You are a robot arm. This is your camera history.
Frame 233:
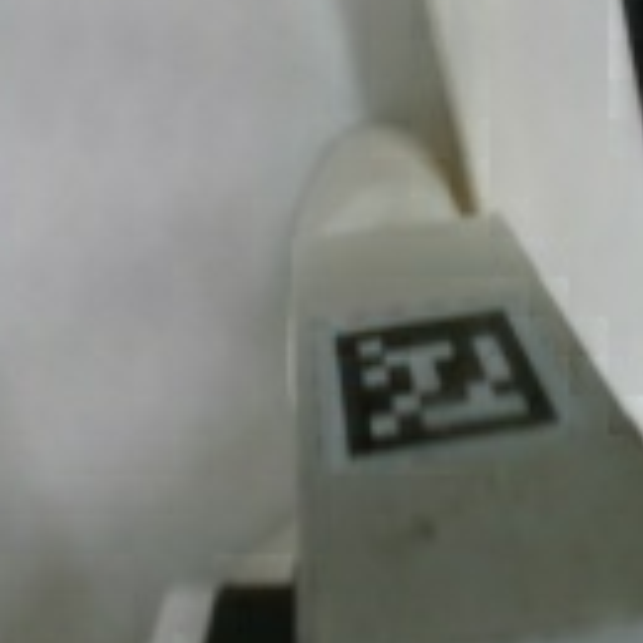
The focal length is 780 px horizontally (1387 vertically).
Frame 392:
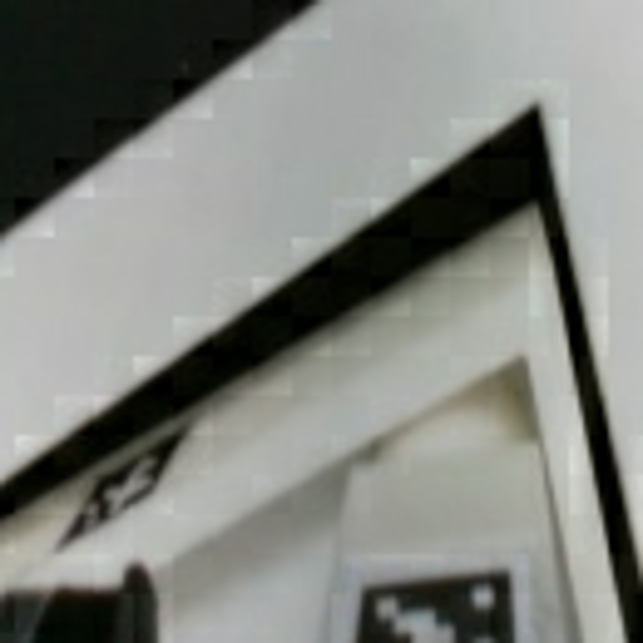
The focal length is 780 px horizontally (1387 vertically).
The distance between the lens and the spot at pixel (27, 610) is 8.2 centimeters.
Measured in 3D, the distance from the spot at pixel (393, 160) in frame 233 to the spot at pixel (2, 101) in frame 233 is 6.9 centimeters.
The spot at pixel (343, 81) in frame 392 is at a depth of 11.8 centimeters.
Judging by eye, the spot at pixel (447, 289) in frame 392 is 12.6 centimeters from the camera.
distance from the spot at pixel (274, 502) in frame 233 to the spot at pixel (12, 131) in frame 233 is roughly 6.1 centimeters
